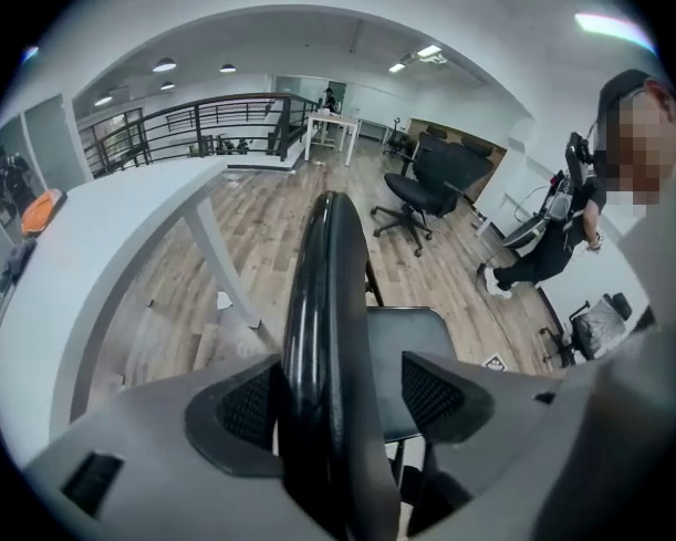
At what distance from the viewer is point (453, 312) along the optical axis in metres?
1.087

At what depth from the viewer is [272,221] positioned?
4.533 ft

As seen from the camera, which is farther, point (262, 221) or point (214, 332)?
point (262, 221)

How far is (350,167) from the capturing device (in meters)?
2.744

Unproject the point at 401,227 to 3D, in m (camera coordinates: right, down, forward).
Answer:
(0.673, -0.464, 1.693)

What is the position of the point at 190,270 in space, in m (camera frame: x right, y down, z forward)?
(-1.022, -0.002, 0.950)

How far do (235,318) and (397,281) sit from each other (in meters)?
1.086

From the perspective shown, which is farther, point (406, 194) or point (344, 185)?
point (344, 185)

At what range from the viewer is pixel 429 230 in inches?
62.57

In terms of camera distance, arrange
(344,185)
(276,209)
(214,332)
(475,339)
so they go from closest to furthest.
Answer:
(214,332)
(475,339)
(276,209)
(344,185)

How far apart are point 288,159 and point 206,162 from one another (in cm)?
258.2

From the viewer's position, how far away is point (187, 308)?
31.25 inches

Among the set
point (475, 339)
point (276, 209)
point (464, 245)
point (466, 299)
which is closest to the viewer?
point (475, 339)

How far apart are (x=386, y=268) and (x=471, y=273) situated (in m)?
1.016

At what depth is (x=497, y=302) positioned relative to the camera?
4.102 feet

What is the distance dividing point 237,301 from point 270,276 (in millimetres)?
462

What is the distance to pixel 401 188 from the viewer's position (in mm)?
1189

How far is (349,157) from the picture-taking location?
2.694 m

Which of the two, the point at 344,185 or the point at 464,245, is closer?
the point at 464,245

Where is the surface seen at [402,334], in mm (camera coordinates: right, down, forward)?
(209, 210, 505)

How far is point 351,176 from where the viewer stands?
2.435 meters

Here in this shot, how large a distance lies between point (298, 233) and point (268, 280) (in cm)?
49.4

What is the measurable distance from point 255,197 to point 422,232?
1.855 metres
